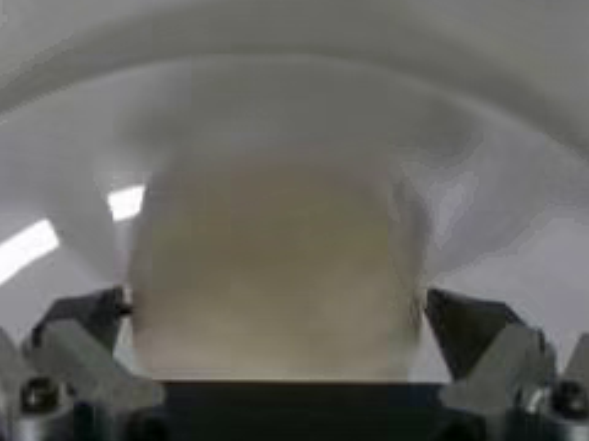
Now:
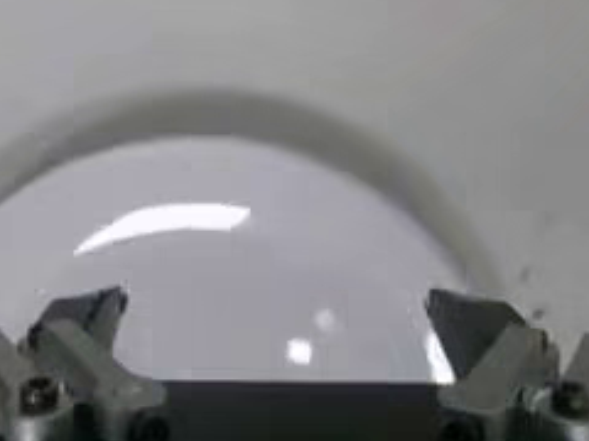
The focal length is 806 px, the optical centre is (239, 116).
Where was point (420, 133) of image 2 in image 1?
[569, 29]
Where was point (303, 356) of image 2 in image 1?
hidden
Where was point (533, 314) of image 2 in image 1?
out of view
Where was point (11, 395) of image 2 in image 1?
on the gripper
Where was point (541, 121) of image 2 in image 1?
out of view
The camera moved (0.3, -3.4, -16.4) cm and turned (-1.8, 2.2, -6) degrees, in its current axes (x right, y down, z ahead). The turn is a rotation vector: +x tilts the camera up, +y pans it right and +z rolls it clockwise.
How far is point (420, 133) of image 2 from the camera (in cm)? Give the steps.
In image 1: (569, 29)
Lens distortion: small
Without the rotation = (569, 29) rotated by (1.8, -2.2, 6) degrees = (543, 38)
Parallax in x = 543 - 420 = 123 px
Pixels from centre = 543 - 239 = 304 px
Depth = (focal length × move right - pixels from centre × move ahead) / parallax = (806 × 0.3 - 304 × (-16.4)) / 123 = (241.8 - (-4985.6)) / 123 = 5227.4 / 123 = 42.5 cm
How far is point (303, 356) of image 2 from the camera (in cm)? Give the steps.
In image 1: hidden, so can't triangulate
Depth ≈ 41.1 cm
